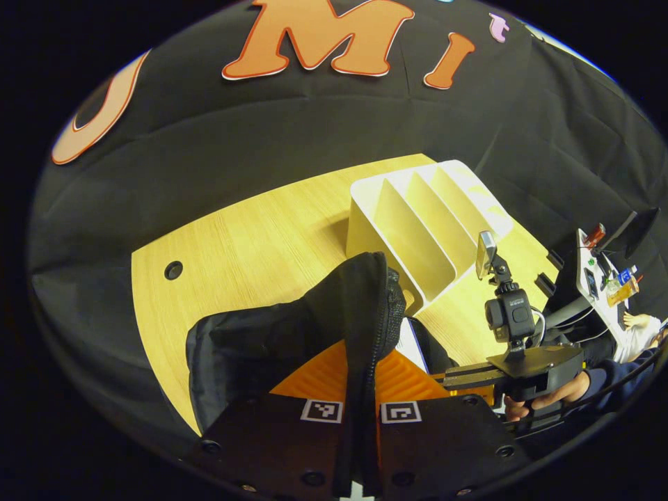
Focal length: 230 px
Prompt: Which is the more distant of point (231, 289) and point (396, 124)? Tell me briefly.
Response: Point (396, 124) is farther.

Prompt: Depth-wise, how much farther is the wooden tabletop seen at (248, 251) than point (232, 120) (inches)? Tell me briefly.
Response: Around 5.0 in deeper.

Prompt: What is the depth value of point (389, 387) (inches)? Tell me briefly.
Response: The depth is 3.2 in.

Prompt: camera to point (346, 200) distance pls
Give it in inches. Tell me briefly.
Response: Estimated at 22.9 in.

